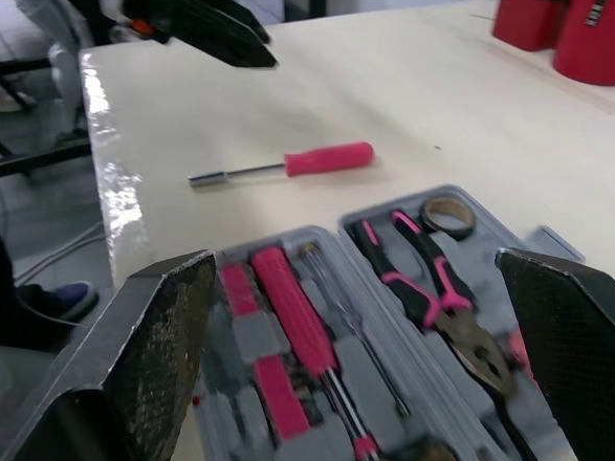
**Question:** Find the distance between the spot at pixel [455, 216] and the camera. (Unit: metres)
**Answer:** 0.325 metres

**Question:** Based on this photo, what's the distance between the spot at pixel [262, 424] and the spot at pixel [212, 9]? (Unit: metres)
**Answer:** 0.269 metres

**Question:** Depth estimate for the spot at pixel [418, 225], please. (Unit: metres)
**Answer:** 0.315 metres

